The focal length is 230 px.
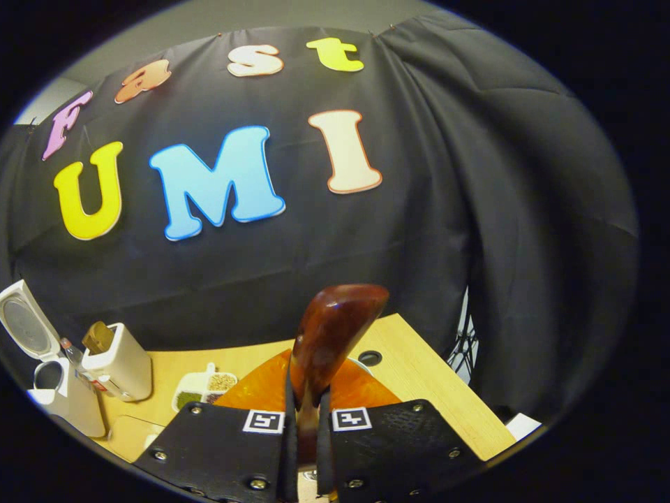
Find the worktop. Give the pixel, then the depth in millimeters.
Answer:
(415, 385), 350 millimeters

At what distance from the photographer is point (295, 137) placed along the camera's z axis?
0.557 m

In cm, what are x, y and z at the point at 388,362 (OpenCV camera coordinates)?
(12.5, 27.3, 42.8)

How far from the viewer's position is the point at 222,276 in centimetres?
55.8

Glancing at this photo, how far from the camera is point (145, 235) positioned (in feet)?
1.501

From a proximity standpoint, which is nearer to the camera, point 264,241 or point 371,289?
point 371,289

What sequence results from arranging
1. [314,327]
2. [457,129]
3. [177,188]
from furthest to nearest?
[457,129] > [177,188] > [314,327]

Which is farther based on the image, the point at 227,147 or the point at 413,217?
the point at 413,217

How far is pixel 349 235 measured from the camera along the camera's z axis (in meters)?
0.643

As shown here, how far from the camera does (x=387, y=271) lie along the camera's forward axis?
0.690 m

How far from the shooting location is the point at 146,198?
0.440 m

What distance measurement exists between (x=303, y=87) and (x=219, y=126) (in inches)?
12.10

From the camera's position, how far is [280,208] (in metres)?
0.581

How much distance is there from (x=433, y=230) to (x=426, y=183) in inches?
6.76

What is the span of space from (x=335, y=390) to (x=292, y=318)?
58.8 cm

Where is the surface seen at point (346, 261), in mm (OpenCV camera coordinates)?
(34, 33, 652)

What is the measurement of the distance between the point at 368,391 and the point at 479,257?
0.693m

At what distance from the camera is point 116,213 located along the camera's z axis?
0.397m
